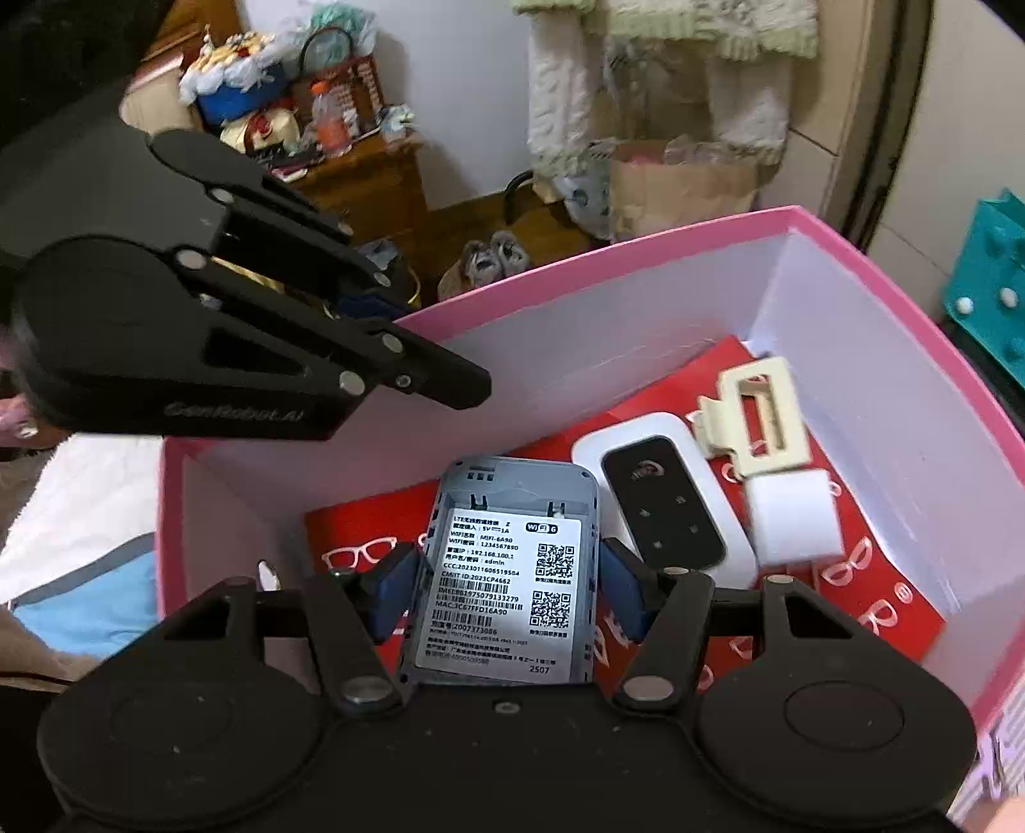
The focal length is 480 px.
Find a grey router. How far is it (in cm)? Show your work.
Location: (506, 577)
Opposite edges: (423, 567), (597, 578)
Span in pixels = sqrt((597 - 423)^2 + (578 - 567)^2) = 174 px
Physical span ≈ 5.0 cm
Distance = focal length * physical span / span in pixels = 480 * 5.0 / 174 = 13.8 cm
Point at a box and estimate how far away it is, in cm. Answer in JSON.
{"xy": [897, 395], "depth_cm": 16.3}
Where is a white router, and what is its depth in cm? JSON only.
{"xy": [665, 507], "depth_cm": 20.0}
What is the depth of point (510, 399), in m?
0.207
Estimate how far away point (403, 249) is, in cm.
104.5
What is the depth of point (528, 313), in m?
0.170
